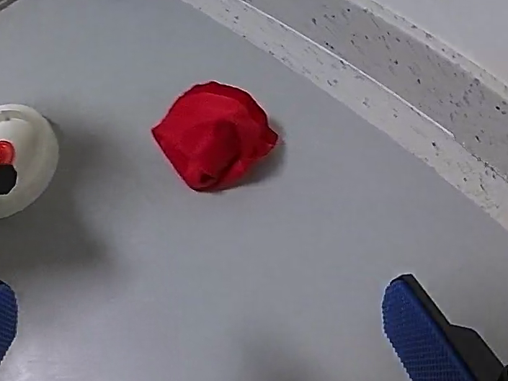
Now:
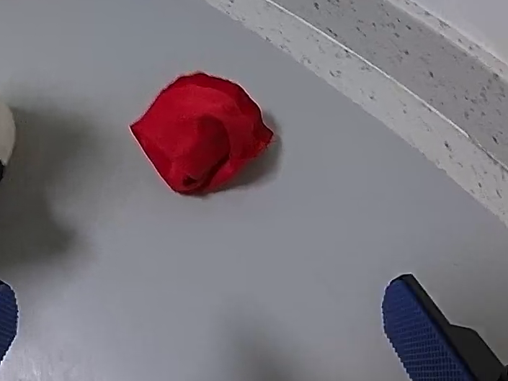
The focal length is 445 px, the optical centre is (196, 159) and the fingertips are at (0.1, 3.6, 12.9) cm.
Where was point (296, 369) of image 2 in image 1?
[299, 369]
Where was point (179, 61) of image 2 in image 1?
[192, 72]
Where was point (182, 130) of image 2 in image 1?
[199, 132]
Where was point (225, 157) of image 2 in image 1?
[237, 156]
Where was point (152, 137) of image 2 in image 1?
[171, 138]
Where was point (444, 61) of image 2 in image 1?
[430, 69]
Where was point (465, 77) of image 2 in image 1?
[449, 83]
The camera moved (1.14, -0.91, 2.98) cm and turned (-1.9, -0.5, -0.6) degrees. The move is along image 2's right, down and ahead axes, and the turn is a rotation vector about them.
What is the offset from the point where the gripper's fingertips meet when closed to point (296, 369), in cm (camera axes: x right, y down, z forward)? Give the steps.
Match in image 1: (299, 369)
Lens distortion: too large to triangulate
Depth: about 20.3 cm
Right of the camera: about 5.0 cm
Down from the camera: about 10.7 cm
From the fingertips = (right, down, depth) - fingertips = (5.0, 10.7, 20.3) - (0.1, 3.6, 12.9) = (4.9, 7.1, 7.4) cm
Would the fingertips close on that exact spot? no
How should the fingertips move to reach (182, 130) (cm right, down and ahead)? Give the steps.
Match in image 1: (199, 132)
Lens distortion: small
Corrected for the turn = (199, 132) rotated by (1.9, 0.5, 0.6) degrees = (203, 117)
Disparity in x = 203 - 182 = 21 px
Pixels from centre = 203 - 196 = 7 px
Depth = (focal length * move right - pixels from centre * move ahead) / disparity = (445 * 1.14 - 7 * 2.98) / 21 = (507.3 - 20.86) / 21 = 486.44 / 21 = 23.2 cm
Right of the camera = (x - centre x) * depth / focal length = (182 - 196) * 23.2 / 445 = -0.7 cm
Down from the camera = (y - centre y) * depth / focal length = (130 - 159) * 23.2 / 445 = -1.5 cm
From the fingertips = (right, down, depth) - fingertips = (-0.7, -1.5, 23.2) - (0.1, 3.6, 12.9) = (-0.8, -5.1, 10.3) cm
Would the fingertips close on that exact spot? no
